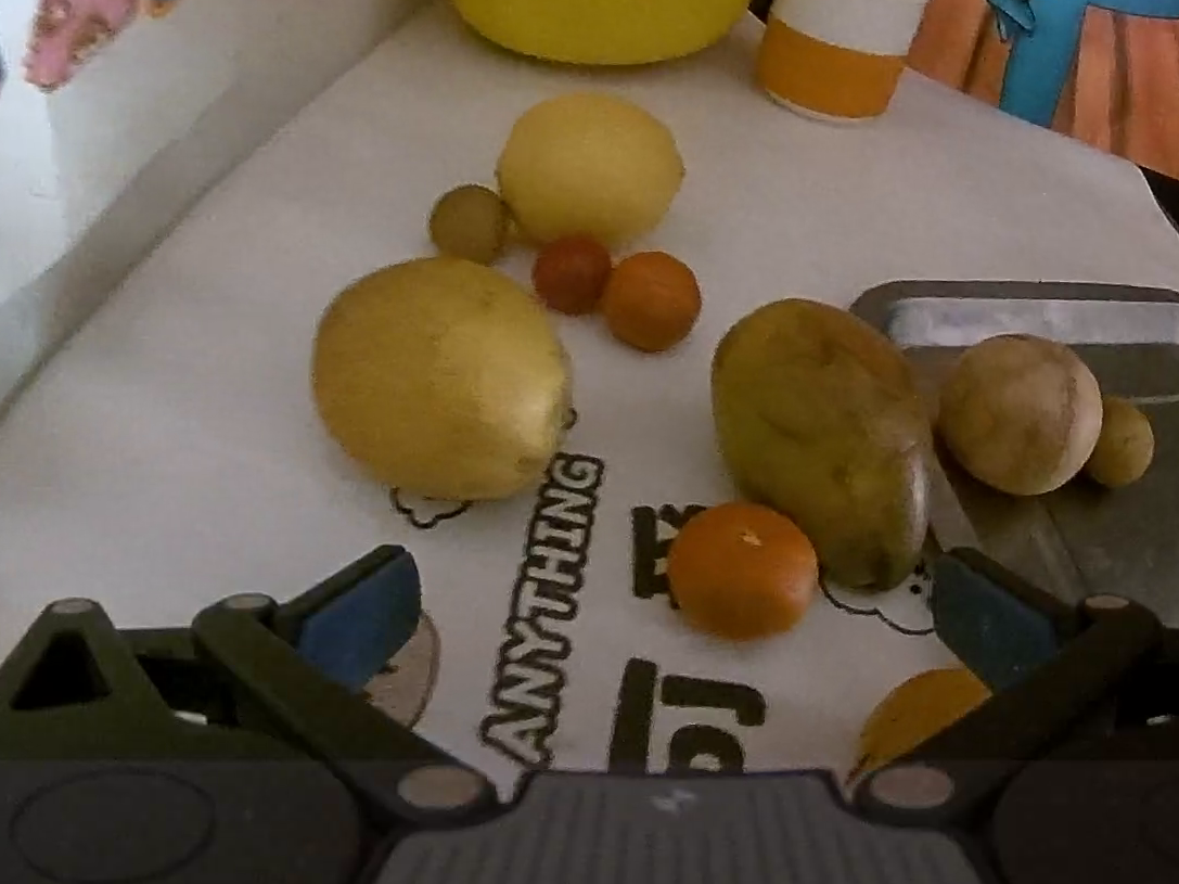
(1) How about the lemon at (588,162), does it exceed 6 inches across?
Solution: nope
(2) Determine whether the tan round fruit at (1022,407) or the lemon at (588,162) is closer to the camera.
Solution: the tan round fruit
